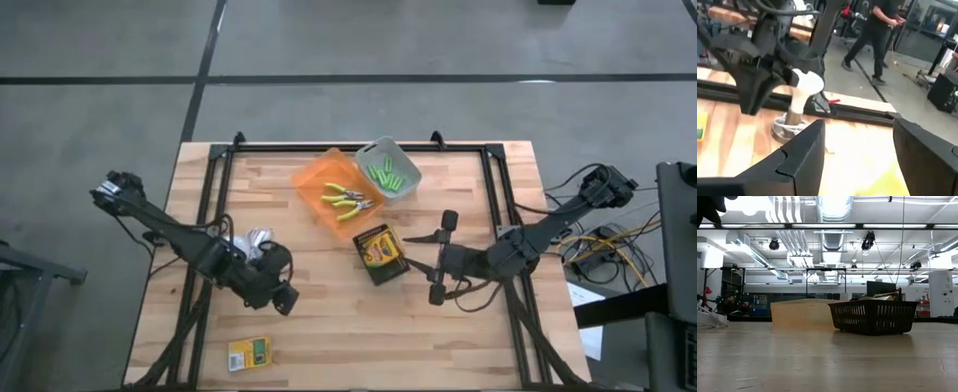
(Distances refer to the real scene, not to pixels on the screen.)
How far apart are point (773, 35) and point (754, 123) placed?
1.070 ft

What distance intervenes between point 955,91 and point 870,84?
4.190ft

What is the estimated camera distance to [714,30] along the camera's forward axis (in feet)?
5.341

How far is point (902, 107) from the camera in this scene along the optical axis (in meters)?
3.077

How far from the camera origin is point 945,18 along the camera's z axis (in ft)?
16.046

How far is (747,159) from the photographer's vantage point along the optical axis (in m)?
0.497

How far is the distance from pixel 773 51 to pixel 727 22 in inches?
52.28

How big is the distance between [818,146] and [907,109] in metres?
3.205

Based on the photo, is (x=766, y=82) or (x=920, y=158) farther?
(x=766, y=82)

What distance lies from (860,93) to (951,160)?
306.2 cm

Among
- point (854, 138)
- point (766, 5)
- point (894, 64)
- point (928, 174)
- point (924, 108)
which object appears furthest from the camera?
point (894, 64)

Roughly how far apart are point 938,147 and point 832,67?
3614mm

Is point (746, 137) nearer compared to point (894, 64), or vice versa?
point (746, 137)

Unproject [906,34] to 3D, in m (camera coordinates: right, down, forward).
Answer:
(1.869, -1.489, 5.129)

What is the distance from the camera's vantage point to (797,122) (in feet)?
1.901

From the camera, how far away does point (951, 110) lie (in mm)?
3410

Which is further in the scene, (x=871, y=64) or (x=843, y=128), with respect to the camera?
(x=871, y=64)

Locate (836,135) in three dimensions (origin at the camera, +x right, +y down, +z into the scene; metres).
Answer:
(0.026, 0.110, 0.659)

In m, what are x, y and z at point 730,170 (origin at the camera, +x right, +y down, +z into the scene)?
(-0.193, 0.143, 0.463)

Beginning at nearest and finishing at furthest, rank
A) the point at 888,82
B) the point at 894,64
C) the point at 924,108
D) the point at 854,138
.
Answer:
the point at 854,138
the point at 924,108
the point at 888,82
the point at 894,64

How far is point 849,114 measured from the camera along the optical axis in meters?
0.760

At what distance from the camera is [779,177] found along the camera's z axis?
0.193 ft

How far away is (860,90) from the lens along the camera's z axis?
316.8 cm
